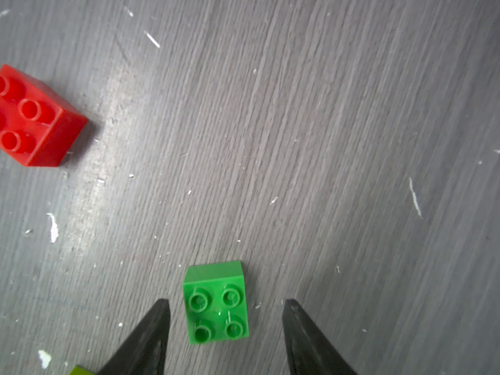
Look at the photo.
Q1. to point at the green brick near (214, 283) how must the gripper move in left right and up down
I need it in cm. Round it. Say it as you would aloud.
A1. left by one centimetre and up by zero centimetres

